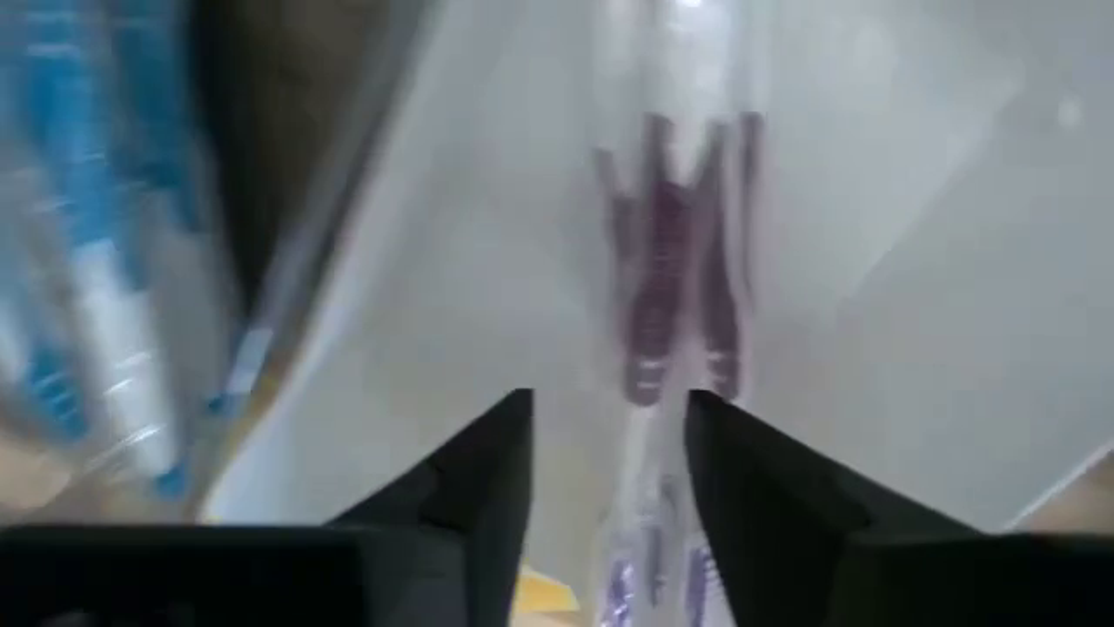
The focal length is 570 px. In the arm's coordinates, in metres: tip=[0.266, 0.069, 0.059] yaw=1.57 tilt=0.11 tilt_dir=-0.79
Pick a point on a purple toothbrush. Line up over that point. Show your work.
Purple toothbrush: pixel (671, 281)
Where the gripper would land: (612, 358)
Offset right in the picture ≈ 0.011 m
Offset up in the picture ≈ 0.021 m
Picture right, in the arm's axes = (cos(yaw), sin(yaw)) = (cos(1.57), sin(1.57)) = (0.001, 1.000)
Picture up, in the arm's axes = (-sin(yaw), cos(yaw)) = (-1.000, 0.001)
Move = offset right × picture right + offset up × picture up = 0.011 × (0.001, 1.000) + 0.021 × (-1.000, 0.001) = (-0.021, 0.011) m
Goal = tip + move = (0.266, 0.069) + (-0.021, 0.011) = (0.245, 0.080) m
Length of the move = √((-0.021)² + 0.011²) = 0.024 m
Lined up before the move (within 0.02 m)? 0.024 ≥ 0.02, so no
